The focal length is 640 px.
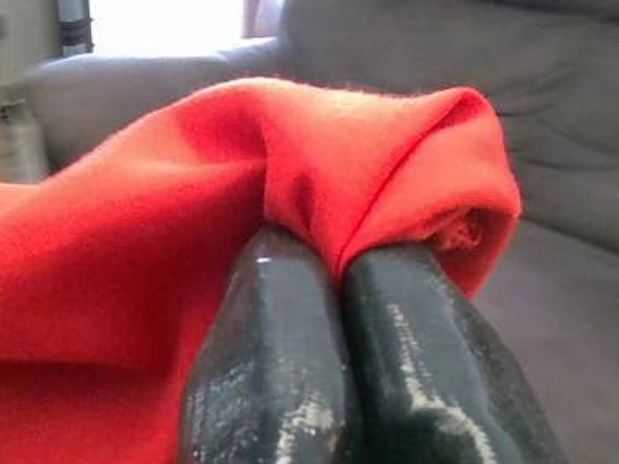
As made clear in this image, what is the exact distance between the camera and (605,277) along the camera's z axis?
86.2cm

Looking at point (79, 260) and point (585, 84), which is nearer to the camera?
point (79, 260)

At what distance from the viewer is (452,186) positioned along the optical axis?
0.243 ft

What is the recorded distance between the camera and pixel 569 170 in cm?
97.1

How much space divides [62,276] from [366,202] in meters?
0.042

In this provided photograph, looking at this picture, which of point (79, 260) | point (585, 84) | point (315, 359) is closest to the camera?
point (315, 359)

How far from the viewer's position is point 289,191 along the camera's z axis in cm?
7.8

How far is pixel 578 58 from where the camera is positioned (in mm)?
987

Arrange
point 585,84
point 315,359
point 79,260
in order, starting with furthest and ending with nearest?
point 585,84
point 79,260
point 315,359

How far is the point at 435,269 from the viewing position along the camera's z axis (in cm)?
6.8

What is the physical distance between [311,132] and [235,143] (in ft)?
0.045

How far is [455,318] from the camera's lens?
63mm

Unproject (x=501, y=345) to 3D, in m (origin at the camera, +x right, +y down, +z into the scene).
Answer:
(0.019, 0.011, 0.066)

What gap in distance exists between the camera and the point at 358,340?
63 millimetres

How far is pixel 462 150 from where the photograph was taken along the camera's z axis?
0.078 meters

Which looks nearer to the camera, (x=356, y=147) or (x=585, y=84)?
(x=356, y=147)

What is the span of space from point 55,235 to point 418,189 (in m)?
0.046

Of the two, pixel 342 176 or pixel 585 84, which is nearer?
pixel 342 176

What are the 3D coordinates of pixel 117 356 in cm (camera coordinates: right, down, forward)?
(-2.9, 1.8, 9.1)

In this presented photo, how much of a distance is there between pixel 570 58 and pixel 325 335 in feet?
3.422

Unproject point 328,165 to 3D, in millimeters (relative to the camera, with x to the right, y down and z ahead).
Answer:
(2, -8, 75)
